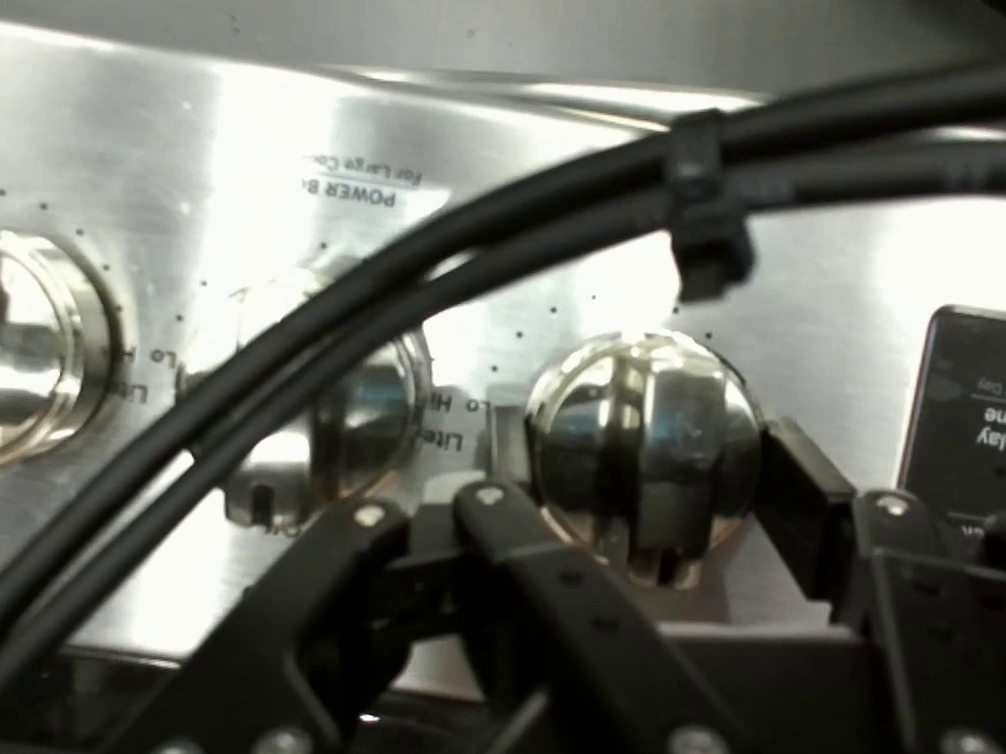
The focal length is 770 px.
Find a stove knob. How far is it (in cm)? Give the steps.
Location: (646, 447)
Edges: (540, 375), (744, 512)
Apparent size = √((744 - 540)² + (512 - 375)²) = 246 px
Physical size ≈ 5.0 cm
Depth = focal length · physical size / apparent size = 770 · 5.0 / 246 = 15.7 cm
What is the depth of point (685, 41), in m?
1.01
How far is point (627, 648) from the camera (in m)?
0.09
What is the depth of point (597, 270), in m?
0.17
